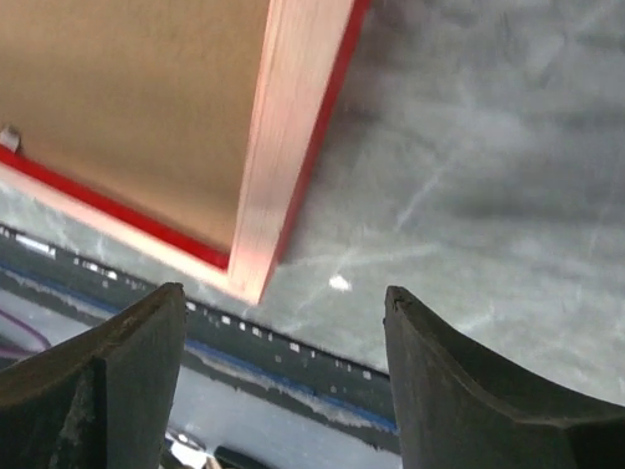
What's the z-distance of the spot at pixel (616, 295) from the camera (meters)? Approximately 0.16 meters.
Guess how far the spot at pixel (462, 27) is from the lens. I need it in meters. Approximately 0.11 meters.
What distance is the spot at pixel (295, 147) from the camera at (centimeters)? Approximately 14 centimeters.
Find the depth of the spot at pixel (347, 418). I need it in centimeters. Approximately 34 centimeters.
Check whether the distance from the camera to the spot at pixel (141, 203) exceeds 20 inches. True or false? False.
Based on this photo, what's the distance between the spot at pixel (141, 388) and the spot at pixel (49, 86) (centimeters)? Approximately 11 centimeters.
